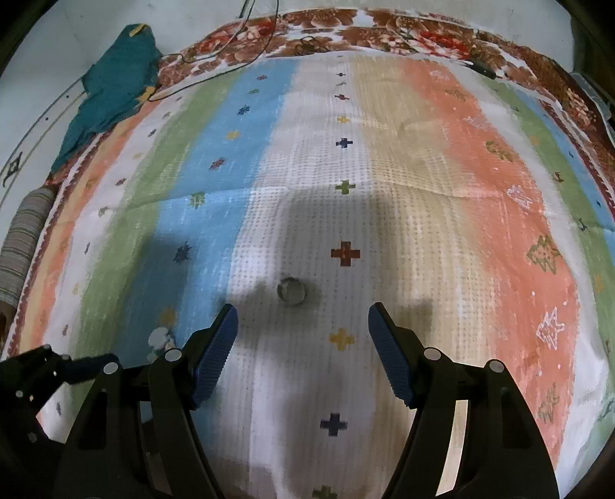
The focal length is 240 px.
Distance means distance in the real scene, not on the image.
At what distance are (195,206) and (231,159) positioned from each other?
68 mm

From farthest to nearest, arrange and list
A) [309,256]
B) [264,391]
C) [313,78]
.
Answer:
[313,78], [309,256], [264,391]

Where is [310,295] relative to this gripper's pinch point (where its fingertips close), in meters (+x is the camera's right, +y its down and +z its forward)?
(0.001, -0.007, 0.027)

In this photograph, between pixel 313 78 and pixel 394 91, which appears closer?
pixel 394 91

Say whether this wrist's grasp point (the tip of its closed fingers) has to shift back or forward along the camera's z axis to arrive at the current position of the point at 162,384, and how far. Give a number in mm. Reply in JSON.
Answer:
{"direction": "back", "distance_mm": 73}

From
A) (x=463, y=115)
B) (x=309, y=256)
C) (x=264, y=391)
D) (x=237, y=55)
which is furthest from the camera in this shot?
(x=237, y=55)

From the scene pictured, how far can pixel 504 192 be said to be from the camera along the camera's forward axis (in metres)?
0.167

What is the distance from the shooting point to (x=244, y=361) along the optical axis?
0.468 feet

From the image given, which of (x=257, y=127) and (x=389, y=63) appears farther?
(x=389, y=63)

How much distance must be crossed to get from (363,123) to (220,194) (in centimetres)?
17.2

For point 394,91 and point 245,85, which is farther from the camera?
point 245,85

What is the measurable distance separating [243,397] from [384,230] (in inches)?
6.03

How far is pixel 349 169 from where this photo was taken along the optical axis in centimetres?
19.8

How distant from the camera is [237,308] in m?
0.160

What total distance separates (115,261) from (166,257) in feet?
0.271

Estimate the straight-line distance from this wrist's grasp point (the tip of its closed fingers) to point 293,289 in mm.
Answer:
34

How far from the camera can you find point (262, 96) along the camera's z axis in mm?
301

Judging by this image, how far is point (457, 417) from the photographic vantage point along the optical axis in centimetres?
10.2

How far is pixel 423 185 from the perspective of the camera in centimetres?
18.1

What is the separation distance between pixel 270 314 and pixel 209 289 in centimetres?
5.5

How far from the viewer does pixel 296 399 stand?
0.127 metres

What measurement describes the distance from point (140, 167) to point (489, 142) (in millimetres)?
480

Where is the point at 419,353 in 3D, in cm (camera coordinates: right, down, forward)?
(4.2, 3.8, 7.5)

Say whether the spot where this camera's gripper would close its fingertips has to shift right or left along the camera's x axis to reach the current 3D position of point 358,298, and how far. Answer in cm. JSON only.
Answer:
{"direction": "right", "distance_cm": 3.2}

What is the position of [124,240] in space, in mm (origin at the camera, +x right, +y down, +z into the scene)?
(-209, -13, 213)

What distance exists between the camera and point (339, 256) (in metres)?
0.164

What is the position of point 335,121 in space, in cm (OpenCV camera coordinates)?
(3.3, -14.7, 23.9)
